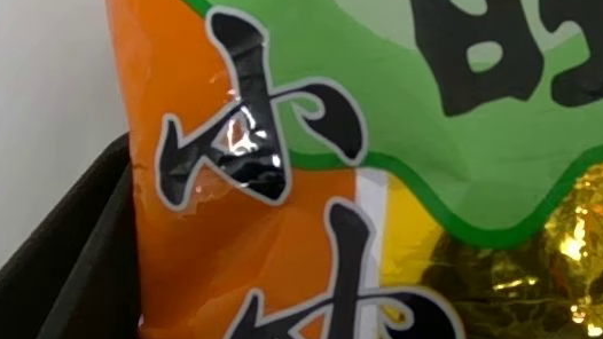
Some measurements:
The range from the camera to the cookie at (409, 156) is 83 mm.
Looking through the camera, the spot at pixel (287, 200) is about 89 mm away.
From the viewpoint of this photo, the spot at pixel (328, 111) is 87 mm away.
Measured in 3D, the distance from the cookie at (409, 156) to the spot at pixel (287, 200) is 16 mm.
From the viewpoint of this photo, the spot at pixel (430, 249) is 82 mm away.
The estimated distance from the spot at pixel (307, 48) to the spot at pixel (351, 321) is 32 mm.
